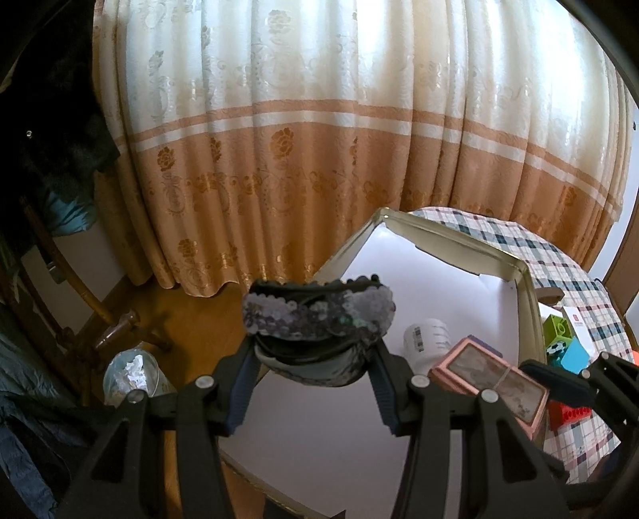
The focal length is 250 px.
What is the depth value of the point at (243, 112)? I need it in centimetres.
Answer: 51.6
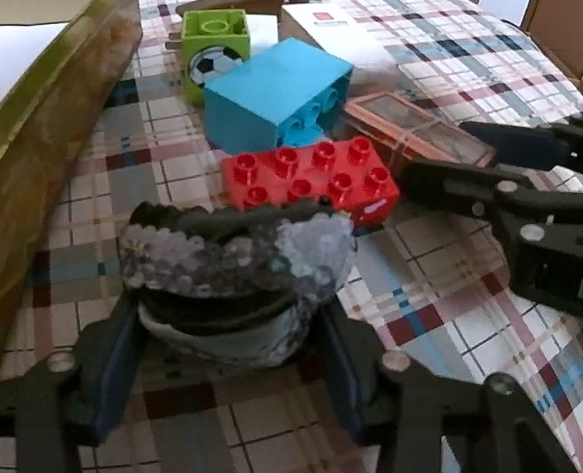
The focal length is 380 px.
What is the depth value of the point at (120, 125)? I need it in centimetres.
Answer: 16.7
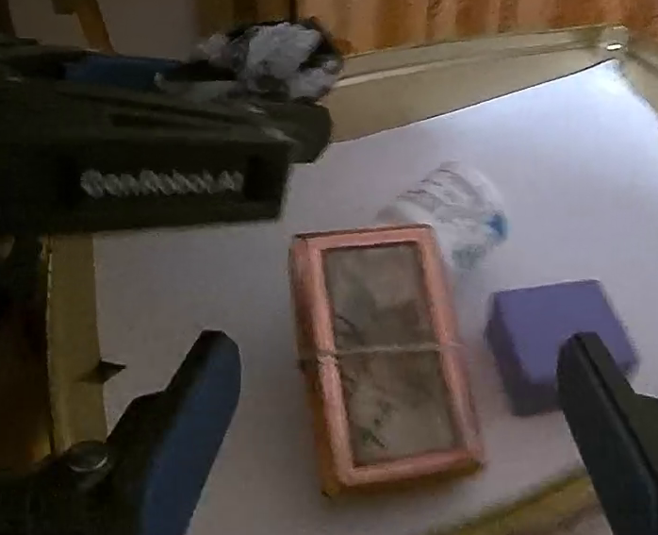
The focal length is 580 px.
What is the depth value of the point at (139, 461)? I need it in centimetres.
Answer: 7.9
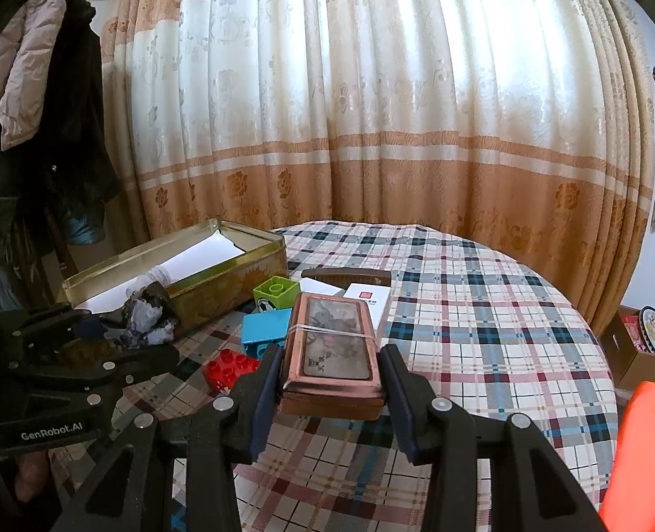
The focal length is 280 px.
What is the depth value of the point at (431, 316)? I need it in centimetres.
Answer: 25.3
